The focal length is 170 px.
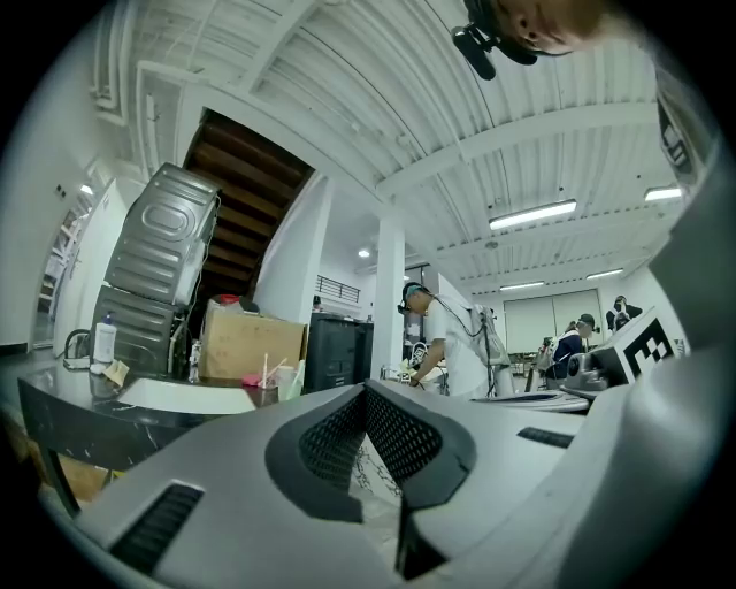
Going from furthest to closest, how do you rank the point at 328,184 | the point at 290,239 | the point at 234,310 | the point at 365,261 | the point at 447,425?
the point at 365,261
the point at 290,239
the point at 328,184
the point at 234,310
the point at 447,425

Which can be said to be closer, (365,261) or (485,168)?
(485,168)

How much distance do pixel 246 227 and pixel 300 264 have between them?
3.285 feet

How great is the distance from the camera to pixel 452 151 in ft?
4.048

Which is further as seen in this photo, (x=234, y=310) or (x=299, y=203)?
(x=299, y=203)

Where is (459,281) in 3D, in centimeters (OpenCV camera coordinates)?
(231.7, -34.9, 413.1)

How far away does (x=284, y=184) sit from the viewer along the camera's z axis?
1.595 meters

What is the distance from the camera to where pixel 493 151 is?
42.76 inches

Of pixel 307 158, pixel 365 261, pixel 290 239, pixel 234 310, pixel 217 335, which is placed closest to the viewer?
pixel 217 335

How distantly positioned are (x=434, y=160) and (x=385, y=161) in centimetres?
49.8

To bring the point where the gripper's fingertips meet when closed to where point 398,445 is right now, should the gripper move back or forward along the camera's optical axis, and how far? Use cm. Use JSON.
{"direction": "back", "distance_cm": 4.8}

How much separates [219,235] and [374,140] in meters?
1.967

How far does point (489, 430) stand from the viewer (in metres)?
0.041

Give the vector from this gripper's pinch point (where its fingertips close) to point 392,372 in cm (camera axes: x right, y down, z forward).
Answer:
(17.6, 53.9, 114.7)

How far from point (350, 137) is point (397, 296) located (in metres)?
1.630

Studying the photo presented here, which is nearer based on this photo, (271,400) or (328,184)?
(271,400)

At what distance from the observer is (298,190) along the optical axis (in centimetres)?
167.1

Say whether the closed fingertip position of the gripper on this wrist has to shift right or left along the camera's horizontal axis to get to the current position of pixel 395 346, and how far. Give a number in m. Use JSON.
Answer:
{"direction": "right", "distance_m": 0.245}

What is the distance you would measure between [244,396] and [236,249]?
2.072 m

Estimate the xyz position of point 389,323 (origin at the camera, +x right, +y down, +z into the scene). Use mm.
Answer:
(199, 280, 1653)

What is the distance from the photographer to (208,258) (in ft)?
5.711

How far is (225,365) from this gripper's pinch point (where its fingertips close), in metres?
0.921

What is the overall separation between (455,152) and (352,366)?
225.4cm

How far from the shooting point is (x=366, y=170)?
5.355ft

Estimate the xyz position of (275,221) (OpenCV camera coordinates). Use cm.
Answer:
(-110.5, -87.4, 182.7)

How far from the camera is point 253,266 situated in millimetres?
2064

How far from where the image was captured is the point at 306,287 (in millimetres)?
1243
